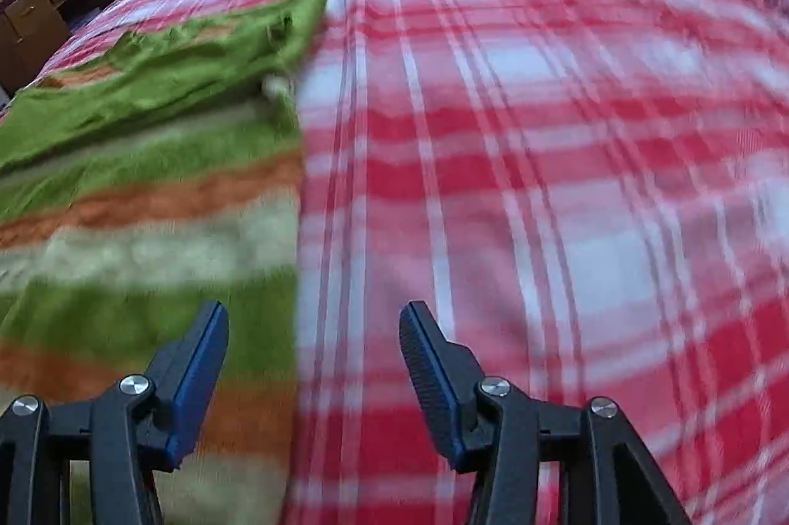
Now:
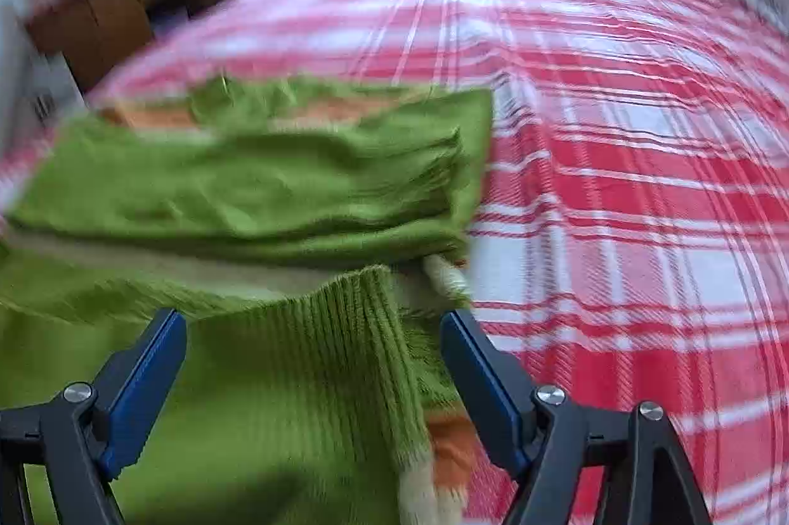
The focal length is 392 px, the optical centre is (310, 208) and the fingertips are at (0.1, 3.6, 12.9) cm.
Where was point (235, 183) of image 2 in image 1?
[143, 88]
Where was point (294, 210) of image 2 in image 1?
[182, 87]
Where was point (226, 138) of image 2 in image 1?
[136, 67]
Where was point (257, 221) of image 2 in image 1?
[158, 99]
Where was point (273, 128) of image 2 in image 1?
[168, 50]
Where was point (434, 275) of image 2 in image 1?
[267, 91]
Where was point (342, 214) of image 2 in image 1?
[211, 77]
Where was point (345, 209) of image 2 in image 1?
[214, 75]
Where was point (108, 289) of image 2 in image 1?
[62, 179]
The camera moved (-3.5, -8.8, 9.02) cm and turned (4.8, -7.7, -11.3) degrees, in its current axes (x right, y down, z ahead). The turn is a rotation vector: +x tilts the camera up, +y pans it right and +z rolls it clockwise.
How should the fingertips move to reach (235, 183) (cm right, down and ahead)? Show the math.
In image 1: (143, 88)
Lens distortion: too large to triangulate
Estimated depth ≈ 25.2 cm
Right of the camera = (x − centre x) × depth ÷ focal length = (235 − 310) × 25.2 ÷ 392 = -4.8 cm
Down from the camera = (y − centre y) × depth ÷ focal length = (183 − 208) × 25.2 ÷ 392 = -1.6 cm
From the fingertips = (right, down, depth) − fingertips = (-4.8, -1.6, 25.2) − (0.1, 3.6, 12.9) = (-4.9, -5.2, 12.3) cm
Between the fingers? no
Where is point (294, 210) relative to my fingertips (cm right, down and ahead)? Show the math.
In image 1: (182, 87)
Lens distortion: too large to triangulate
Estimated depth ≈ 21.8 cm
Right of the camera = (x − centre x) × depth ÷ focal length = (294 − 310) × 21.8 ÷ 392 = -0.9 cm
Down from the camera = (y − centre y) × depth ÷ focal length = (210 − 208) × 21.8 ÷ 392 = 0.1 cm
From the fingertips = (right, down, depth) − fingertips = (-0.9, 0.1, 21.8) − (0.1, 3.6, 12.9) = (-1.0, -3.5, 8.9) cm
Between the fingers? no
